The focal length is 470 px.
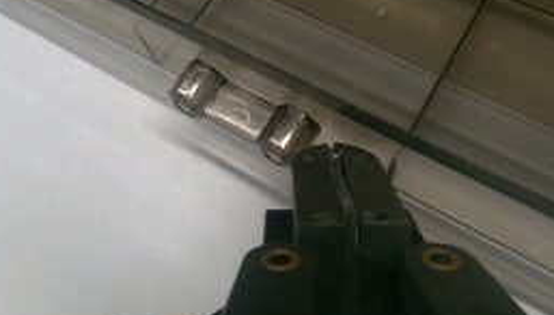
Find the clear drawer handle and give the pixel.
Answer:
(242, 111)

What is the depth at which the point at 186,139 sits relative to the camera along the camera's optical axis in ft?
0.425

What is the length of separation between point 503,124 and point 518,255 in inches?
1.64

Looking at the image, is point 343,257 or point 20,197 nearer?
point 343,257

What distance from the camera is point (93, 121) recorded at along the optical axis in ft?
0.445

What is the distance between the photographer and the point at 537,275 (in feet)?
0.302

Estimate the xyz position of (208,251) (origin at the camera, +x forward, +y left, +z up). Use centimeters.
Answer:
(11.7, 1.7, -2.3)

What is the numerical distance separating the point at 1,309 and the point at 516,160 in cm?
13.2

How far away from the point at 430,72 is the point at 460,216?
0.048 meters

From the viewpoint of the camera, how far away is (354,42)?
0.135m

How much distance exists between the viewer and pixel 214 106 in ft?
0.326

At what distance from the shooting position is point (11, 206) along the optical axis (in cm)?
12.9

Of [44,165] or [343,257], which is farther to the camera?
[44,165]

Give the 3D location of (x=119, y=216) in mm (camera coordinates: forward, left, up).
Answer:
(124, 41, -16)

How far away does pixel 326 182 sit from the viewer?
3.30 inches

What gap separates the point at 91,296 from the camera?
0.385 ft

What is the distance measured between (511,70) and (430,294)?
0.256 ft
